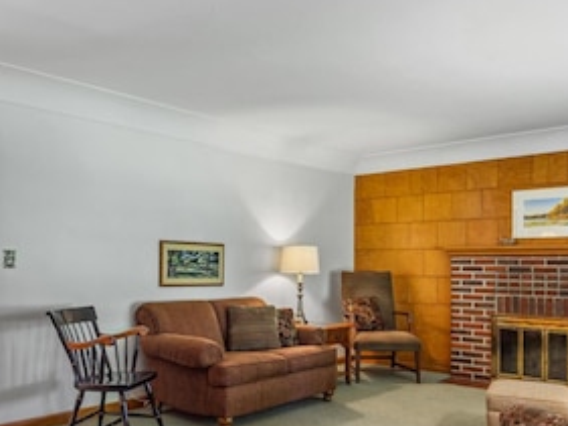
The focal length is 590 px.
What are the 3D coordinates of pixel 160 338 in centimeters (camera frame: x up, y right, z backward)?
(-96, -95, -439)

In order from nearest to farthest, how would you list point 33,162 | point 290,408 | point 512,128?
point 33,162, point 290,408, point 512,128

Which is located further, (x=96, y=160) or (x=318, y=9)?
(x=96, y=160)

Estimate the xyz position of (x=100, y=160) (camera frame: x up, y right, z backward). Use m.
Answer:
(0.41, -1.45, -4.50)

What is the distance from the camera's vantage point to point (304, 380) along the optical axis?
4.81 meters

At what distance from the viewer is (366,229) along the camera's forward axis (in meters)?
7.28

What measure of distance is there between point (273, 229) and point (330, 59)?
8.55 feet

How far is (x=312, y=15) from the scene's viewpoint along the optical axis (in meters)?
3.20

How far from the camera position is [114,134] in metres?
4.62

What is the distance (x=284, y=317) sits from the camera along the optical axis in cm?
531

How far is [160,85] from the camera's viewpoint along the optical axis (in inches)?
169

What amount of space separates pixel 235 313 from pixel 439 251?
8.81 feet

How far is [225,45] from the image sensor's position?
3561 mm

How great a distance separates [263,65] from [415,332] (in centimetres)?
397

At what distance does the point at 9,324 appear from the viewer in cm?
378

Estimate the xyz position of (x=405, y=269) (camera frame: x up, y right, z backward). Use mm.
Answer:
(-653, 1311, -6945)

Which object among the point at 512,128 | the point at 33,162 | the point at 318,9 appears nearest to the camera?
the point at 318,9

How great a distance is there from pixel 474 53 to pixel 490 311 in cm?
318

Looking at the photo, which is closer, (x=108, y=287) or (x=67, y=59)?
(x=67, y=59)

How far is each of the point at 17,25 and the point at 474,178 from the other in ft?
15.9

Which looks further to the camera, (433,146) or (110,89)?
(433,146)

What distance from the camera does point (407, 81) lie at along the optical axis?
4.43m

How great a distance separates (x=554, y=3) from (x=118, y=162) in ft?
10.0
